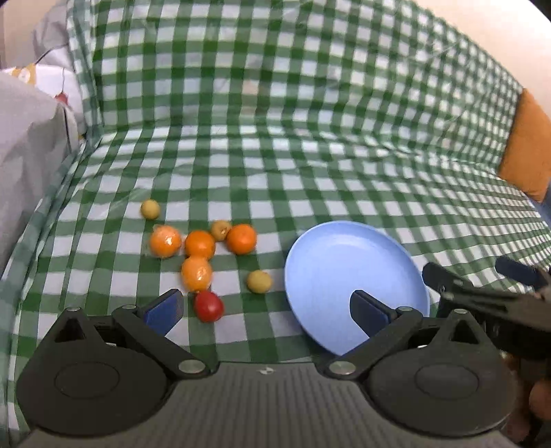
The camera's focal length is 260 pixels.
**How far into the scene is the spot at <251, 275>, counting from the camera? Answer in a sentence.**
The scene depth at the spot at <251, 275> is 28.4 cm.

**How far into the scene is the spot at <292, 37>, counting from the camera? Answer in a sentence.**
The scene depth at the spot at <292, 37> is 41.4 cm.

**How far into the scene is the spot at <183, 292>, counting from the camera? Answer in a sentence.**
The scene depth at the spot at <183, 292> is 26.9 cm.

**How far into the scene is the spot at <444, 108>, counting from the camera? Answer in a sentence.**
The scene depth at the spot at <444, 108> is 55.3 cm.

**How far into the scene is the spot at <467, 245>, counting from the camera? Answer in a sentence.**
The scene depth at the spot at <467, 245> is 40.1 cm.

